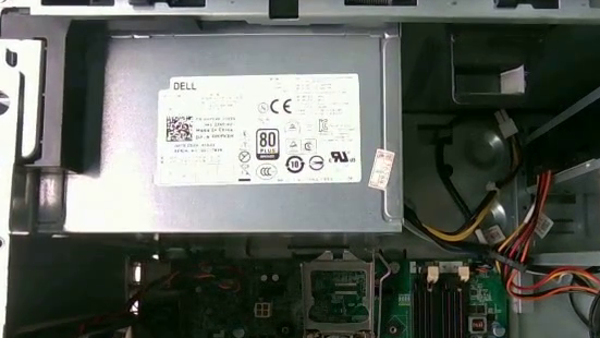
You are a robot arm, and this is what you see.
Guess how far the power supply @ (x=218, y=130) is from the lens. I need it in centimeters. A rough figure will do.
16 cm
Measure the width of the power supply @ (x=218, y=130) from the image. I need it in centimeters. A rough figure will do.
8 cm
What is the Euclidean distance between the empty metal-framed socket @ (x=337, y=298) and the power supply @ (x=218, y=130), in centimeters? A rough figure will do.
16 cm
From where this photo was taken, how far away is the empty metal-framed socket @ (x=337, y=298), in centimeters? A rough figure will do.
30 cm
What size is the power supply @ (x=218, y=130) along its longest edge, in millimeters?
115 mm
